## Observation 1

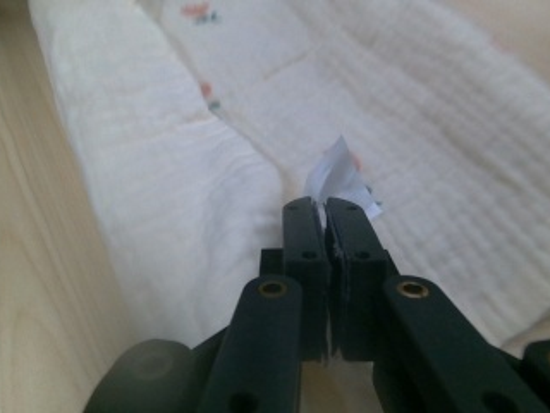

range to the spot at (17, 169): 7 inches
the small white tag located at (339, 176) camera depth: 5 inches
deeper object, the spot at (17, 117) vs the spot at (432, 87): the spot at (17, 117)
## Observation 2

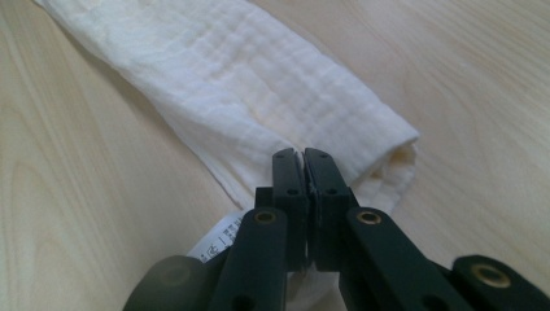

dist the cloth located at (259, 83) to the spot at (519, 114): 5 inches
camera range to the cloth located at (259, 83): 5 inches
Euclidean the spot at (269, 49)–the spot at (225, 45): 1 inch
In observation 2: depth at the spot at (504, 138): 5 inches
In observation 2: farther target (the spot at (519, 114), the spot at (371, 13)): the spot at (371, 13)
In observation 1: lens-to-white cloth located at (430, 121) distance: 6 inches
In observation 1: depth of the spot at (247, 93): 7 inches
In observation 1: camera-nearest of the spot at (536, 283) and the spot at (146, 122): the spot at (536, 283)
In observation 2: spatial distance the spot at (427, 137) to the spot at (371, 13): 3 inches
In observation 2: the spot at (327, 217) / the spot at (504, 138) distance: 4 inches
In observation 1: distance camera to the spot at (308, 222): 4 inches
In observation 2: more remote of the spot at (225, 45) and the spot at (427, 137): the spot at (225, 45)
